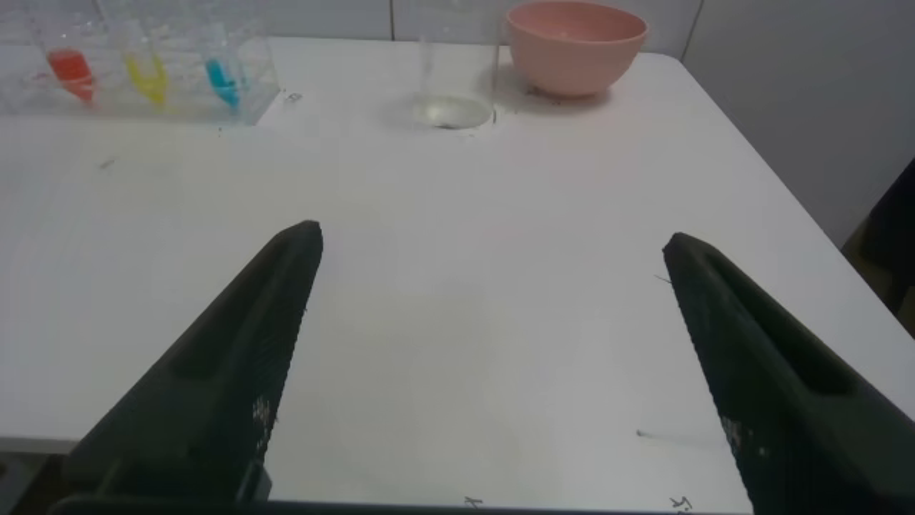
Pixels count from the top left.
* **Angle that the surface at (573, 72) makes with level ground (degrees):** 71 deg
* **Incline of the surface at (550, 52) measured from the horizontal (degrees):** 73 deg
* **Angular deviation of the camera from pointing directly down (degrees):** 47 deg
